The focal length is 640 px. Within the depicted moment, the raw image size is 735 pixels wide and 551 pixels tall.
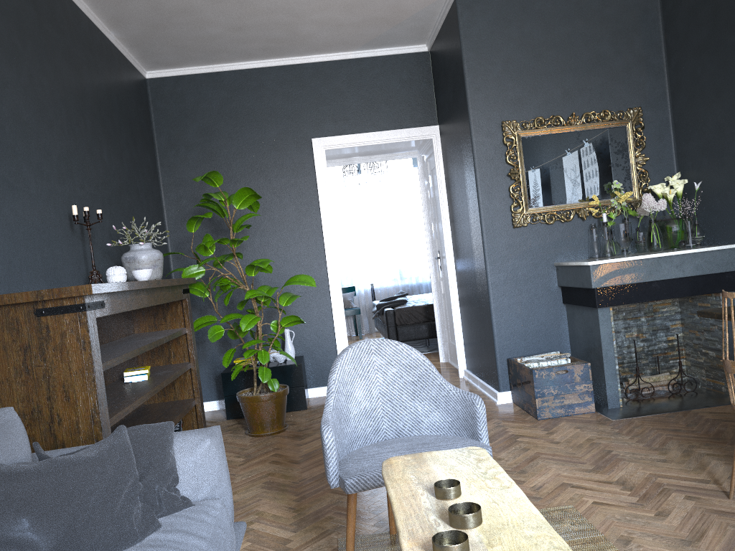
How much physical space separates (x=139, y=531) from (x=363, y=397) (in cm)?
103

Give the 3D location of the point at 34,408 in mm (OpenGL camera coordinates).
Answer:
(-1266, -467, -2417)

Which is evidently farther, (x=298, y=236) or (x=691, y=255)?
(x=298, y=236)

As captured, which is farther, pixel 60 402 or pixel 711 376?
pixel 711 376

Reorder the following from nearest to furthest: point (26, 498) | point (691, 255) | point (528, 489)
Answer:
1. point (26, 498)
2. point (528, 489)
3. point (691, 255)

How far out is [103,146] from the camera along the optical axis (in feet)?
13.6

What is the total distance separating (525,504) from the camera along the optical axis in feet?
4.68

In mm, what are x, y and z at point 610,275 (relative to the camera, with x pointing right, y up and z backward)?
(1549, 63, -4058)

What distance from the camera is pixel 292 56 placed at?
18.2 ft

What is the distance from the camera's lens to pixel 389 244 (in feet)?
33.7

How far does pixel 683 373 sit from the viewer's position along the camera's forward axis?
431cm

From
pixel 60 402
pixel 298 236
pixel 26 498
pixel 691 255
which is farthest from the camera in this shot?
pixel 298 236

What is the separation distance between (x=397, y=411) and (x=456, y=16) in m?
3.21

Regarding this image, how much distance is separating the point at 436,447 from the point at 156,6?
139 inches

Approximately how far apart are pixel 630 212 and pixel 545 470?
2.24 meters

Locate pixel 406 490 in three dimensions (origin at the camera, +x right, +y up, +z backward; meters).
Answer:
(0.10, -0.51, -1.60)

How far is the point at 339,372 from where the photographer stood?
8.16 ft

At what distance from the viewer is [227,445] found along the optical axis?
437 cm

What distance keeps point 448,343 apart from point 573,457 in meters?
3.34

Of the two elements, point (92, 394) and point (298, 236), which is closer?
point (92, 394)

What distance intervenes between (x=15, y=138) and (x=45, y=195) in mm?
338

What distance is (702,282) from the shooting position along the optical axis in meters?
4.12

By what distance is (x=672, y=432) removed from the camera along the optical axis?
351cm
